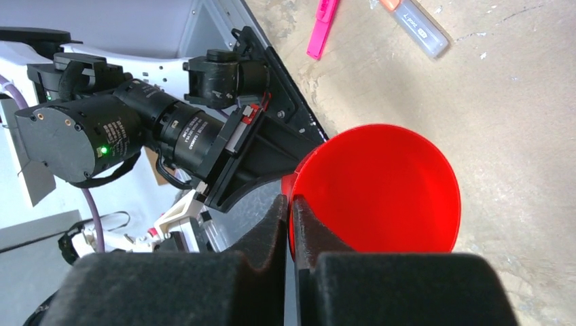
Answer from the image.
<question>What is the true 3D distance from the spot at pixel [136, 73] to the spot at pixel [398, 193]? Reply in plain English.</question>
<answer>roughly 43.2 centimetres</answer>
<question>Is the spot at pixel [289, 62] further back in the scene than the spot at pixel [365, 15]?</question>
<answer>yes</answer>
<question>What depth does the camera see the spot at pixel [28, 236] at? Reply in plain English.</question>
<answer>Maybe 217.2 centimetres.</answer>
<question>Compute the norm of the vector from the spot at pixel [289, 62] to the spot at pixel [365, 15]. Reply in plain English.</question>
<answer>About 15.9 centimetres apart.</answer>
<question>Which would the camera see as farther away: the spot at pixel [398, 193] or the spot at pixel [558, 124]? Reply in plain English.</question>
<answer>The spot at pixel [558, 124], I'd say.</answer>
